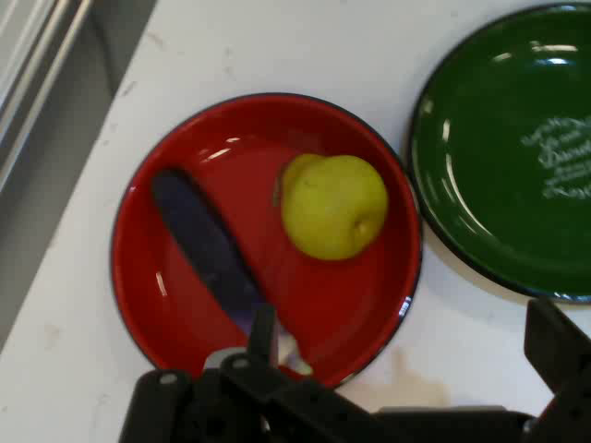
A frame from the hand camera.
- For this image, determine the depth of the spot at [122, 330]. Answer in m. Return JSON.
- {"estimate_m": 0.463}
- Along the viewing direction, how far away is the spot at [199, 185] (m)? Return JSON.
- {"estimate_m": 0.446}
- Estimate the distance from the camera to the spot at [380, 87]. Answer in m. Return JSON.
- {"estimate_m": 0.462}
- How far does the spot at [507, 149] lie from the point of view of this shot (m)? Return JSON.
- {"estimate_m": 0.419}
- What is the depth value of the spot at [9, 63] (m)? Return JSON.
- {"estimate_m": 0.554}
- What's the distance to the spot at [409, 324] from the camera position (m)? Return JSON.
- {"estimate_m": 0.413}
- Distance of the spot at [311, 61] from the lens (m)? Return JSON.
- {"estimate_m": 0.483}
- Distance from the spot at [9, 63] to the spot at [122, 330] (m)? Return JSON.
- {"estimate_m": 0.297}
